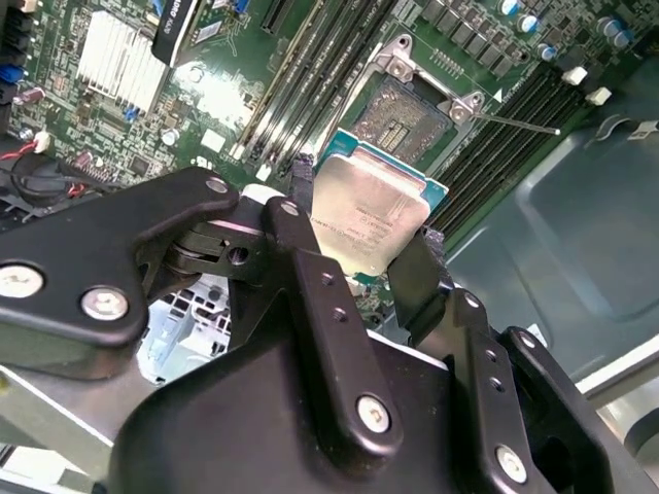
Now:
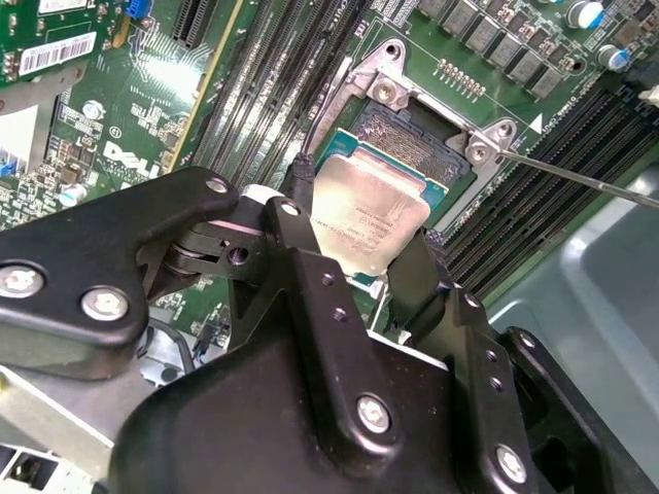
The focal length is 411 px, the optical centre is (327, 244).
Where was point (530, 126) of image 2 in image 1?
[494, 96]
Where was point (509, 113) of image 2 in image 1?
[479, 87]
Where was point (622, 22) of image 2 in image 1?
[551, 29]
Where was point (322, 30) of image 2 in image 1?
[358, 26]
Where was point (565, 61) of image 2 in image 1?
[516, 53]
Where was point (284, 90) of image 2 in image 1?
[330, 66]
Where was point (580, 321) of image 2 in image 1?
[525, 232]
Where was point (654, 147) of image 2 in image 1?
[576, 115]
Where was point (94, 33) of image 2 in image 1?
[220, 22]
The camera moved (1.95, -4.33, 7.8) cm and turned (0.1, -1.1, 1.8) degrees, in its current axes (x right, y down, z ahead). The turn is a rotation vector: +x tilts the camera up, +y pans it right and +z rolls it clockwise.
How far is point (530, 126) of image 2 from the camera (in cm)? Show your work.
Match in image 1: (494, 96)
Lens distortion: small
With the camera's turn undone = (494, 96) rotated by (-0.1, 1.1, -1.8) degrees = (498, 90)
Parallax in y = 90 - 126 = -36 px
Pixels from centre = 90 - 244 = -154 px
Depth = (focal length · move down - pixels from centre · move ahead) / parallax = (411 · (-4.33) - (-154) · 7.8) / (-36) = (-1779.63 - (-1201.2)) / (-36) = -578.43 / (-36) = 16.1 cm
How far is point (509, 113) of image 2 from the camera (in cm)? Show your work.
Match in image 1: (479, 87)
Lens distortion: small
With the camera's turn undone = (479, 87) rotated by (-0.1, 1.1, -1.8) degrees = (483, 82)
Parallax in y = 82 - 113 = -31 px
Pixels from centre = 82 - 244 = -162 px
Depth = (focal length · move down - pixels from centre · move ahead) / parallax = (411 · (-4.33) - (-162) · 7.8) / (-31) = (-1779.63 - (-1263.6)) / (-31) = -516.03 / (-31) = 16.6 cm
